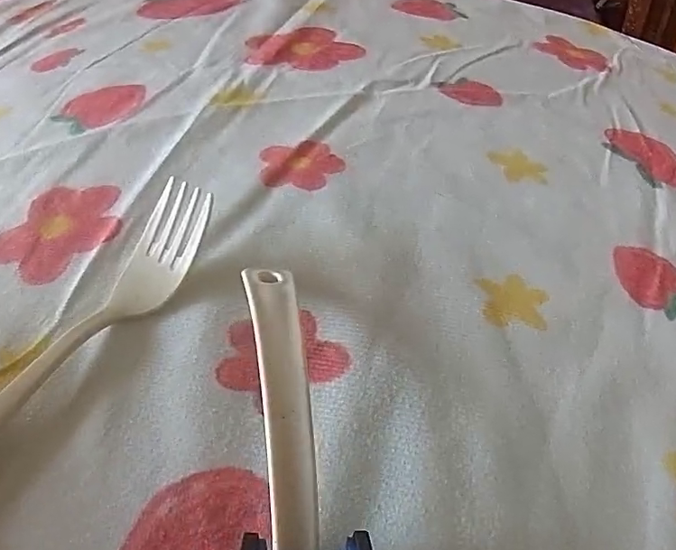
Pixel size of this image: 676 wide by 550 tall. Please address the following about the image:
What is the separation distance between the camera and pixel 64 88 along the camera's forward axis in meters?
0.286

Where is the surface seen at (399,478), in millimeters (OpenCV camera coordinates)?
(16, 50, 131)

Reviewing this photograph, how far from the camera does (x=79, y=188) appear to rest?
8.45 inches

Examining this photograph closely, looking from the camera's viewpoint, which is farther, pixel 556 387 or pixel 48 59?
pixel 48 59

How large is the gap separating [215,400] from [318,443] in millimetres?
31

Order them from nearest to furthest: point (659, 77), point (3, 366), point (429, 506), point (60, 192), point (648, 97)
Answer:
point (429, 506)
point (3, 366)
point (60, 192)
point (648, 97)
point (659, 77)

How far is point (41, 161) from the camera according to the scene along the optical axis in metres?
0.232

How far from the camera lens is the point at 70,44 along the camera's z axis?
0.338m

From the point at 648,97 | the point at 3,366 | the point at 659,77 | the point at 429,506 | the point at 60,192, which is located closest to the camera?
the point at 429,506

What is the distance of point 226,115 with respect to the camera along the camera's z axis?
0.250 m

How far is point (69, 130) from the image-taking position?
0.249 metres

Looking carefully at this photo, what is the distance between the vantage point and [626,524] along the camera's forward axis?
4.86 inches

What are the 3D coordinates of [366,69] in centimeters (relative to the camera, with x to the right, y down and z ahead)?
(1.6, -11.2, 28.8)

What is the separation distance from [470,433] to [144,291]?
0.109 metres

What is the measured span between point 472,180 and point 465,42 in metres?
0.157

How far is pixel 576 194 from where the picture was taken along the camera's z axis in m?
0.220

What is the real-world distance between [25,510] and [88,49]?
12.27 inches

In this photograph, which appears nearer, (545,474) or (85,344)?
(545,474)

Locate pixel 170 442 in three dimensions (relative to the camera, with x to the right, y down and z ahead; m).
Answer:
(-0.044, 0.043, 0.136)

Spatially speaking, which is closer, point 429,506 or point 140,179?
point 429,506

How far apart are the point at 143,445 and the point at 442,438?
0.079 metres

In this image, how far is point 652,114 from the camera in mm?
291

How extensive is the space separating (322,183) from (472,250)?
0.203ft
